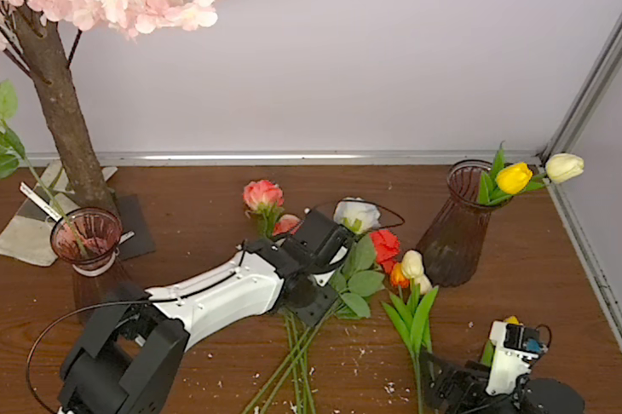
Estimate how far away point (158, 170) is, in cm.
124.2
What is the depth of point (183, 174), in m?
1.220
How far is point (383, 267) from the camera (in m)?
1.038
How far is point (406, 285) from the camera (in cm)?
102.0
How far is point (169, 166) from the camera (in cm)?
126.5
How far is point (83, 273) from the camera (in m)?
0.873
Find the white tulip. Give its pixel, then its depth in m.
(562, 167), 0.821 m
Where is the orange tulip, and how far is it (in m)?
(398, 274), 1.016 m
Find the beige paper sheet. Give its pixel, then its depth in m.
(23, 234), 1.120 m
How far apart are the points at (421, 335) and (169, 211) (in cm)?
49.4
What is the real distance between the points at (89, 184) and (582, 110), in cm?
89.7
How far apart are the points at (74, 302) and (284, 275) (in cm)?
38.7
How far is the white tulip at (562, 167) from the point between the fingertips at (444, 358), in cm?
30.2
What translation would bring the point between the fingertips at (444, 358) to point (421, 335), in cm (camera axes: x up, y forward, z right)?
1.3, 9.6, -0.1
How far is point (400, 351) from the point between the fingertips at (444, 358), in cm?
11.6
